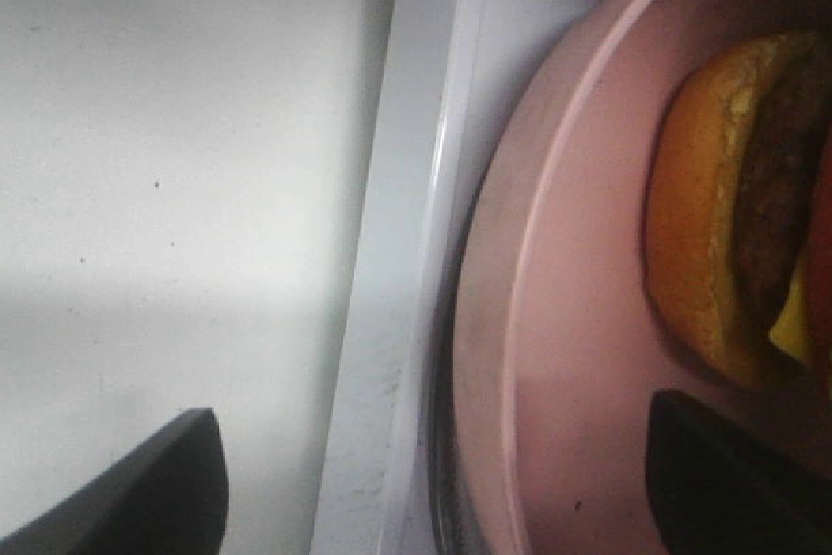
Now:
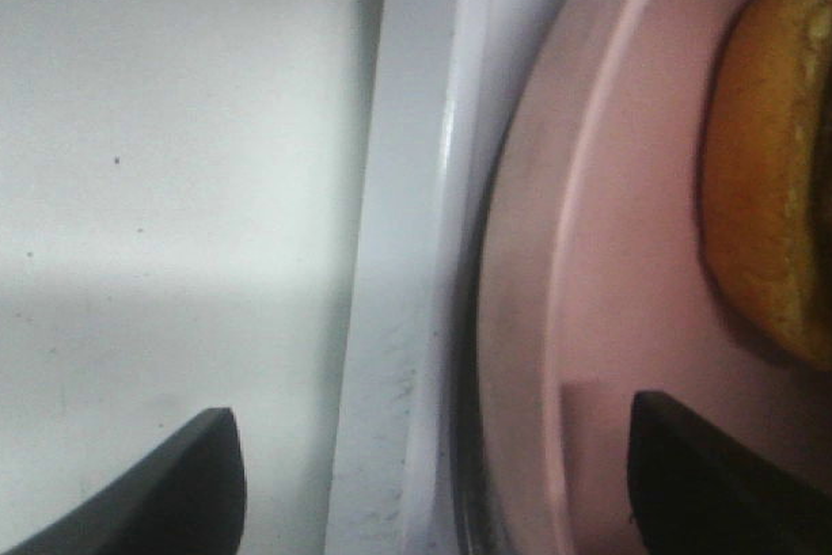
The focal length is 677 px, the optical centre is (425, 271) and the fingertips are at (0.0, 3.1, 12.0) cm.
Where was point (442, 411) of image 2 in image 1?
[422, 406]
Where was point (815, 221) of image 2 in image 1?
[736, 263]
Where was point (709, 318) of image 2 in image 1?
[650, 338]
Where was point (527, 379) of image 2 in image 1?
[491, 379]
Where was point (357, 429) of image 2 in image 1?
[348, 418]
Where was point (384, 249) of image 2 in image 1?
[378, 268]
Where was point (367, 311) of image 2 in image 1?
[360, 320]
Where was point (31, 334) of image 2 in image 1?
[79, 327]
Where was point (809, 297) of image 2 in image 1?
[729, 325]
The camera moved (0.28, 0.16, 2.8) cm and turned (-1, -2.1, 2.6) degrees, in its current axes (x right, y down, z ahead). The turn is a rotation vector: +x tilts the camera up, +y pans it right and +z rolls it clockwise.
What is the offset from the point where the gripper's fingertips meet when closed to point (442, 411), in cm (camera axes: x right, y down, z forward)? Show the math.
In image 1: (422, 406)
Lens distortion: small
With the camera's turn undone = (422, 406) rotated by (1, 2.1, -2.6) degrees = (453, 393)
Shift in y = 393 - 411 = -18 px
Pixels from centre = 393 - 271 = 122 px
Depth = (focal length * move down - pixels from centre * move ahead) / shift = (677 * 0.16 - 122 * 2.8) / (-18) = (108.32 - 341.6) / (-18) = -233.28 / (-18) = 13.0 cm
Right of the camera = (x - centre x) * depth / focal length = (442 - 425) * 13.0 / 677 = 0.3 cm
Down from the camera = (y - centre y) * depth / focal length = (411 - 271) * 13.0 / 677 = 2.7 cm
From the fingertips = (right, down, depth) - fingertips = (0.3, 2.7, 13.0) - (0.0, 3.1, 12.0) = (0.3, -0.4, 1.0) cm
Between the fingers? maybe
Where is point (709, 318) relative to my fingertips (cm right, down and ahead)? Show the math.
In image 1: (650, 338)
Lens distortion: small
With the camera's turn undone = (650, 338) rotated by (1, 2.1, -2.6) degrees = (680, 316)
Shift in x = 680 - 709 = -29 px
Pixels from centre = 680 - 425 = 255 px
Depth = (focal length * move right - pixels from centre * move ahead) / shift = (677 * 0.28 - 255 * 2.8) / (-29) = (189.56 - 714) / (-29) = -524.44 / (-29) = 18.1 cm
Right of the camera = (x - centre x) * depth / focal length = (709 - 425) * 18.1 / 677 = 7.6 cm
Down from the camera = (y - centre y) * depth / focal length = (318 - 271) * 18.1 / 677 = 1.3 cm
From the fingertips = (right, down, depth) - fingertips = (7.6, 1.3, 18.1) - (0.0, 3.1, 12.0) = (7.6, -1.8, 6.1) cm
Between the fingers? no
